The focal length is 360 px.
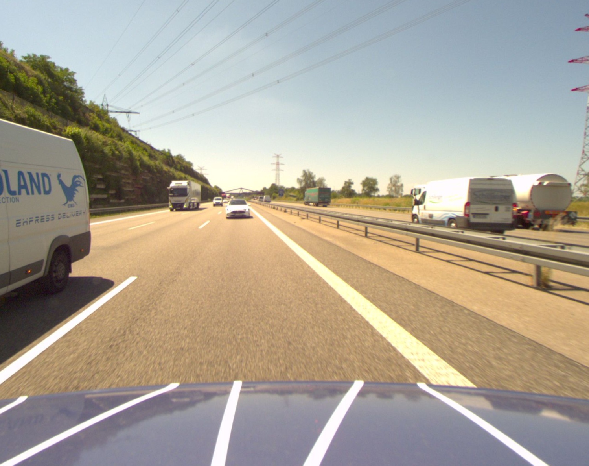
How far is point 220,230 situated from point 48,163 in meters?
12.8

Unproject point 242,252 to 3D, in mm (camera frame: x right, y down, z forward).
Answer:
(-1678, 588, 10679)

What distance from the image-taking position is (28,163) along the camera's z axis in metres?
4.71

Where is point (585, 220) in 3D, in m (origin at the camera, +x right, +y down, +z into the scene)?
(9.18, -0.50, 13.33)

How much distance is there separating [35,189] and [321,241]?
379 inches

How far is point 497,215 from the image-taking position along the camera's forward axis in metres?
13.8

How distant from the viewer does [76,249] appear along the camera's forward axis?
6080 millimetres

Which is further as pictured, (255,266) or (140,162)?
(140,162)

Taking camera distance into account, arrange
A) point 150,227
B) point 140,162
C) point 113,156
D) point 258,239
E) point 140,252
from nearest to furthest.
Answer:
point 140,252 < point 258,239 < point 150,227 < point 113,156 < point 140,162

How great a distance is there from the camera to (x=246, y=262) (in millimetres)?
9074

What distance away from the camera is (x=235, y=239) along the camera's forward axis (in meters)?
14.0

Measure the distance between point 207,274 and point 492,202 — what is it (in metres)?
11.1

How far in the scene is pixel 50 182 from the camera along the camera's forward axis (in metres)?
5.25

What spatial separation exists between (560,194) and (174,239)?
43.9 feet

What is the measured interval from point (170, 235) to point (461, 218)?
12423 mm

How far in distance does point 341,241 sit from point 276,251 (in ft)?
10.7

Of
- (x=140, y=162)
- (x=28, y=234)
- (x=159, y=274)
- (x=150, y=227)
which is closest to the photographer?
(x=28, y=234)

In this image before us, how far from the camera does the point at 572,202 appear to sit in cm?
1307

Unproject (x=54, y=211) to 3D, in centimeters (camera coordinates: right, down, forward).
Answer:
(-396, -34, 529)

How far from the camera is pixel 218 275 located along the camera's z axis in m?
7.59

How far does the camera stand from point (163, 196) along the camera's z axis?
70.3 m

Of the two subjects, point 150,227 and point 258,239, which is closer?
point 258,239

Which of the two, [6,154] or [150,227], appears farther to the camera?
[150,227]
